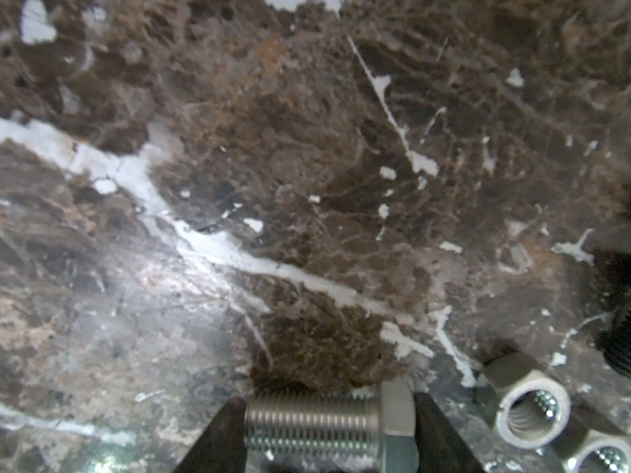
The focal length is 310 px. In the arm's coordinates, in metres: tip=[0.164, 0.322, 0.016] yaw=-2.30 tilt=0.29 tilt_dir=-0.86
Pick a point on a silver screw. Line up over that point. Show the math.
Silver screw: at (318, 423)
Spot straight below the gripper: (329, 412)
Offset right in the picture ≈ -0.004 m
Offset up in the picture ≈ 0.002 m
Picture right, in the arm's axes = (cos(yaw), sin(yaw)) = (cos(-2.30), sin(-2.30)) = (-0.666, -0.746)
Picture up, in the arm's axes = (-sin(yaw), cos(yaw)) = (0.746, -0.666)
Move = offset right × picture right + offset up × picture up = -0.004 × (-0.666, -0.746) + 0.002 × (0.746, -0.666) = (0.004, 0.002) m
Goal = tip + move = (0.164, 0.322) + (0.004, 0.002) = (0.168, 0.324) m
Distance to move = √(0.004² + 0.002²) = 0.004 m
Already lined up (within 0.02 m)? 0.004 < 0.02, so yes
